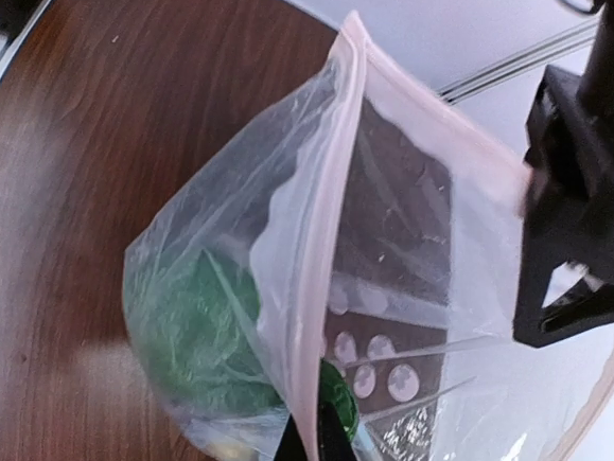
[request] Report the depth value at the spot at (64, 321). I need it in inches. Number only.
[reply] 10.7
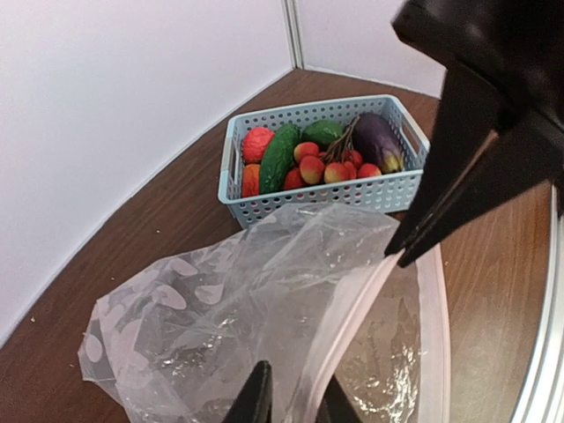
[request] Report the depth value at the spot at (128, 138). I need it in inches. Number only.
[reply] 20.1
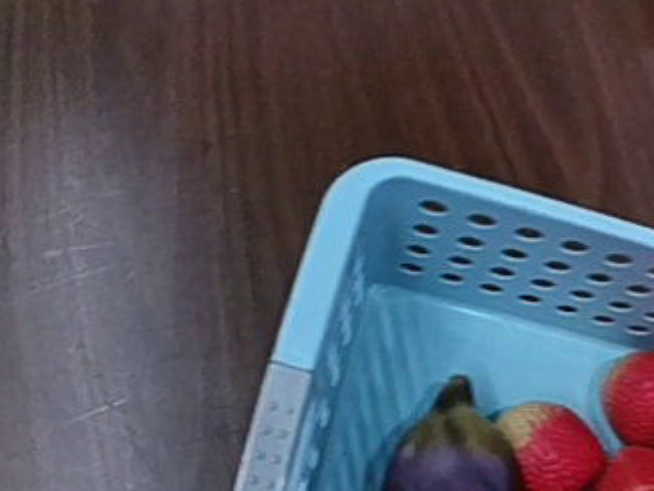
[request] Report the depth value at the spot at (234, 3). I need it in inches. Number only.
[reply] 12.6
